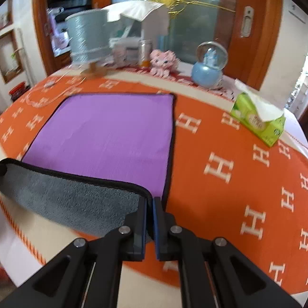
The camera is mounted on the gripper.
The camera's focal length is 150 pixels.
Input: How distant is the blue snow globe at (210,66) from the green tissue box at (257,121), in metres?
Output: 0.214 m.
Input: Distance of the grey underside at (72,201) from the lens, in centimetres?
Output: 13.7 cm.
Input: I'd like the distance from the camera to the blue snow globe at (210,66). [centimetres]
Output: 34.8 cm.
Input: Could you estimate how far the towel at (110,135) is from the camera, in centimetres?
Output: 24.6 cm.
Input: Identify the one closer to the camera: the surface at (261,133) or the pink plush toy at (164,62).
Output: The surface at (261,133).
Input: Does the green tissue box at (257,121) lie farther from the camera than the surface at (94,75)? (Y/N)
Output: N.
